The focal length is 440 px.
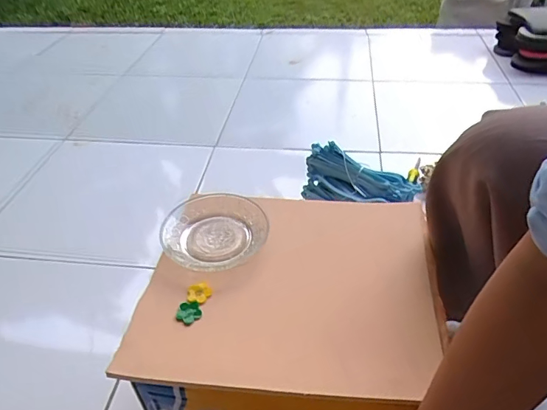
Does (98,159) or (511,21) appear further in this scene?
(511,21)

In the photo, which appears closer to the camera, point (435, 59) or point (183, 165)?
point (183, 165)

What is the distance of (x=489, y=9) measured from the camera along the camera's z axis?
5.221 feet

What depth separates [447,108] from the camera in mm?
1301

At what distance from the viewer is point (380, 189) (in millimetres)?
809

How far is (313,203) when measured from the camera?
508mm

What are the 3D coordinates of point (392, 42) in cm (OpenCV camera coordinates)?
(39.9, -54.5, 147.2)

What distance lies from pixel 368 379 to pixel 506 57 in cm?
122.3

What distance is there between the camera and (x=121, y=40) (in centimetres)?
157.8

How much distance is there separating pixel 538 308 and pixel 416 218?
0.233 m

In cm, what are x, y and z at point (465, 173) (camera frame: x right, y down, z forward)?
(15.8, -2.6, 36.2)

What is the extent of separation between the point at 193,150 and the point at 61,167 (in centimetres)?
33.4

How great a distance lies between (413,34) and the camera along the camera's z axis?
4.927 ft

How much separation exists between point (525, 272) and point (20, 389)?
84.2 centimetres

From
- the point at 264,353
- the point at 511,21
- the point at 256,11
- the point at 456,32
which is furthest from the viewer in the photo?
the point at 256,11

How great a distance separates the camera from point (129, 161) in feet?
3.781

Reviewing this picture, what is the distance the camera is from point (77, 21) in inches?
93.49

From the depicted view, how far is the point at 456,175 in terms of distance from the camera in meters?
0.373

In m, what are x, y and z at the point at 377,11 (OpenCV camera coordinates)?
(0.518, -0.968, 2.194)

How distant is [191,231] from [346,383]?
0.726 feet

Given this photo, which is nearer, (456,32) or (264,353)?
(264,353)

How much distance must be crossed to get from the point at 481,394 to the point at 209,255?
27.1cm

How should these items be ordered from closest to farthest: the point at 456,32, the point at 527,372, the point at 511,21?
the point at 527,372, the point at 511,21, the point at 456,32
